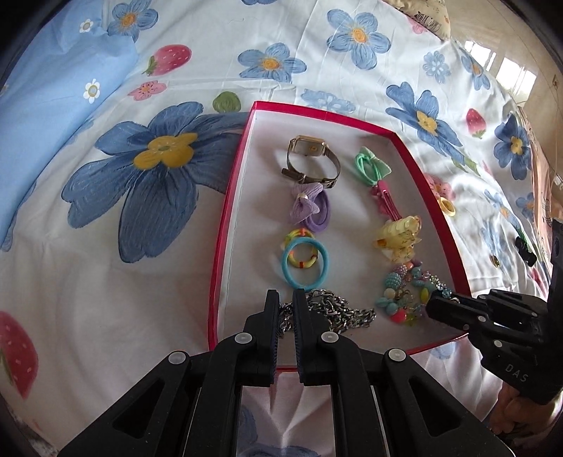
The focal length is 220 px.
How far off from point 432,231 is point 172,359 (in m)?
0.25

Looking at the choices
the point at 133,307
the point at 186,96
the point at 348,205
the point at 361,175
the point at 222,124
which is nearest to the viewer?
the point at 133,307

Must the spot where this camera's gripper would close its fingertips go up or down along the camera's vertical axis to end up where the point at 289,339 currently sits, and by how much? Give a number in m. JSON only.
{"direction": "down", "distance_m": 0.028}

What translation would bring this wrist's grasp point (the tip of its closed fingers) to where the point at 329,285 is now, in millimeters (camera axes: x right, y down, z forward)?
(32, -2, 24)

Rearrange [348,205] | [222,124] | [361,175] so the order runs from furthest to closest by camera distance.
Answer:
1. [222,124]
2. [361,175]
3. [348,205]

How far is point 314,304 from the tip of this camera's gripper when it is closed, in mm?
22

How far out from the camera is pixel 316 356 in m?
0.07

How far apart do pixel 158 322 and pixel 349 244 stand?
161mm

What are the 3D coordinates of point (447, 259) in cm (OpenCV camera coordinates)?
(16.4, 1.9, 17.4)

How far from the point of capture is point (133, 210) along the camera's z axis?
0.17m

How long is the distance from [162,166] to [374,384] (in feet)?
0.84

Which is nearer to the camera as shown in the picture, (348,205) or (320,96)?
(348,205)

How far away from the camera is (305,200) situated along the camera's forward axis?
0.570 feet

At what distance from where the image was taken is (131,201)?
17.7 cm

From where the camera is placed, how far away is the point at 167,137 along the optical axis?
23.0 centimetres

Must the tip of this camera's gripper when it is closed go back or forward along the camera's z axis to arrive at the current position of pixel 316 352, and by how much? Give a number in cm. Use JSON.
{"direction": "back", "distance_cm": 5.7}

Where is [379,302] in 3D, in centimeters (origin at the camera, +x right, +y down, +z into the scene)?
(7.2, 4.7, 15.0)

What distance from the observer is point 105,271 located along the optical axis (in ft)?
0.45

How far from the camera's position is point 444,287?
164mm

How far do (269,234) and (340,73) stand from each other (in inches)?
18.19

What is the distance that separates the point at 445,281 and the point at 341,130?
235 mm

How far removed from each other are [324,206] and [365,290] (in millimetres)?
81

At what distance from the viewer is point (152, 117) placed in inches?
10.13

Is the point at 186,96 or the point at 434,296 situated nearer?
the point at 434,296

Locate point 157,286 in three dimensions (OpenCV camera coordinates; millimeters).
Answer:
(-96, 34, 140)

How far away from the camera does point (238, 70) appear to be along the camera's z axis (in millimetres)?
341

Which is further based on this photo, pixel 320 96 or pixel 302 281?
pixel 320 96
